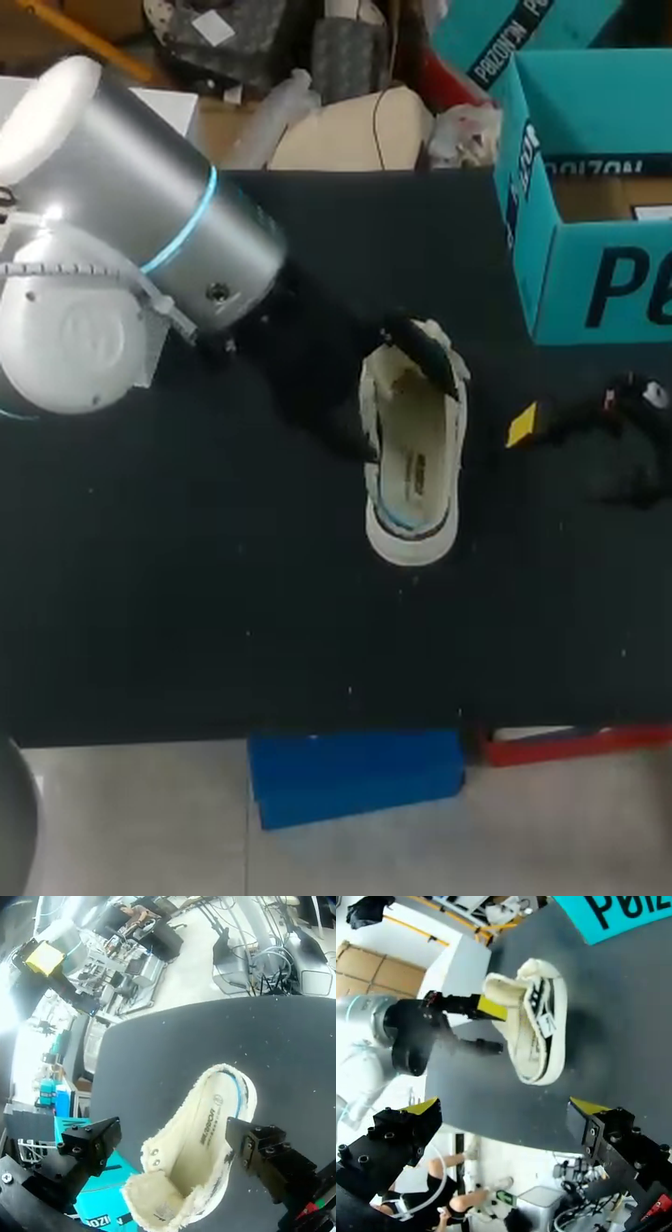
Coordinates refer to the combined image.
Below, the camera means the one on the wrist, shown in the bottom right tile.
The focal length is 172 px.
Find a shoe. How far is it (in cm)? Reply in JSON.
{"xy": [537, 1032], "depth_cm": 24.9}
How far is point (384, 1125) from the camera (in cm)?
6.1
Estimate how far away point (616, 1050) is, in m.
0.220
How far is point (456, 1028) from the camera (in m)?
0.625
